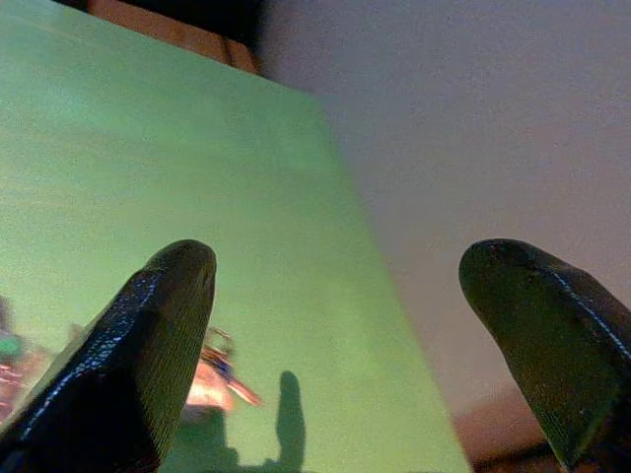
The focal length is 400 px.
Tell me the distance from the viewpoint to the surface at <426, 415>.
Answer: From where the picture was taken, the surface at <426, 415> is about 326 mm away.
What's the 3D distance the surface at <141, 20> to the surface at <535, 100>?
Answer: In the real scene, the surface at <141, 20> and the surface at <535, 100> are separated by 767 mm, point to point.
Not the pixel distance, the real one: how far is the surface at <15, 200> from the surface at <154, 76>?
Answer: The straight-line distance between the surface at <15, 200> and the surface at <154, 76> is 244 mm.
Find the depth of the surface at <15, 200>.
Answer: Judging by eye, the surface at <15, 200> is 290 mm from the camera.
Estimate the camera's range to the surface at <535, 100>.
Answer: From the lens, the surface at <535, 100> is about 304 mm away.
